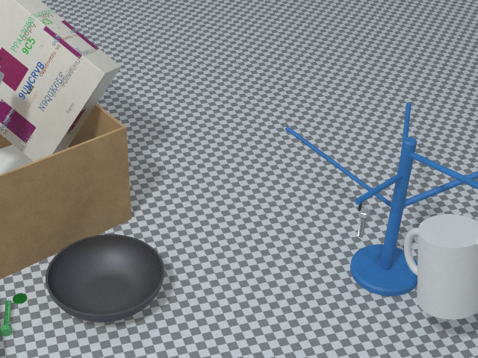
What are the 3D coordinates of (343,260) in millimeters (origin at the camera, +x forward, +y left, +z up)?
(1212, -155, -121)

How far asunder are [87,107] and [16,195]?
0.171 metres

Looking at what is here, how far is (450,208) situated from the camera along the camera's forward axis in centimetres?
132.0

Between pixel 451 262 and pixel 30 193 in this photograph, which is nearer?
pixel 451 262

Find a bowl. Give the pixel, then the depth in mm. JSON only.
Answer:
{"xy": [104, 277], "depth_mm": 1159}

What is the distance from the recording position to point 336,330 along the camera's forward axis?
3.610 feet

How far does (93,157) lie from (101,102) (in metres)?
0.401

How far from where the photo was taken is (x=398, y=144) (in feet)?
4.795

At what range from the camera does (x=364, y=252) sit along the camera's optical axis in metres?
1.207

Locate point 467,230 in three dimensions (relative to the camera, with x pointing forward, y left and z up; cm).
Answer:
(99.8, -27.8, -6.2)

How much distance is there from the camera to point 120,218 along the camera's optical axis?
125.3cm

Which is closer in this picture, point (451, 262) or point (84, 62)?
point (451, 262)

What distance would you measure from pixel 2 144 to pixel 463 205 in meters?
0.781

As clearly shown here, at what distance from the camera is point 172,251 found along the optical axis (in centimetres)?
121.4

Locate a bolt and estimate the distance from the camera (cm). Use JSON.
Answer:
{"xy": [6, 326], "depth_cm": 106.6}

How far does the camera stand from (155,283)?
1.130 m

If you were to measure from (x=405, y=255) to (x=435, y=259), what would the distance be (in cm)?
9.8

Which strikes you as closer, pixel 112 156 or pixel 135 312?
pixel 135 312

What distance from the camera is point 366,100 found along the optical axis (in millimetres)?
1578
